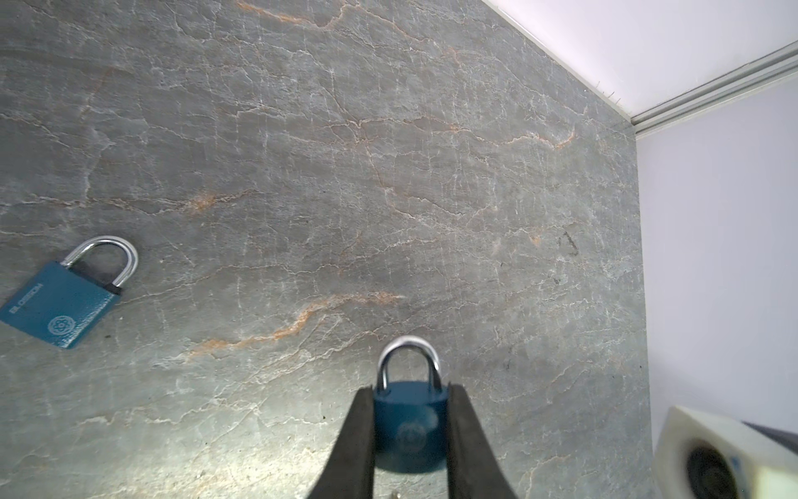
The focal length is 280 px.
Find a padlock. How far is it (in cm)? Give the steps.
Pixel: (408, 402)
Edges: (374, 404), (447, 404)
Apparent span = 447 - 374 = 73 px
True span: about 2.2 cm
Depth = focal length * true span / apparent span = 280 * 2.2 / 73 = 8.4 cm
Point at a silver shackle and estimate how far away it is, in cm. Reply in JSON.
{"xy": [104, 240], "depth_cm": 17.8}
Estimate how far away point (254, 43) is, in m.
0.24
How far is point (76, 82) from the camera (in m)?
0.19
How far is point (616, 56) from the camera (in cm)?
49.7
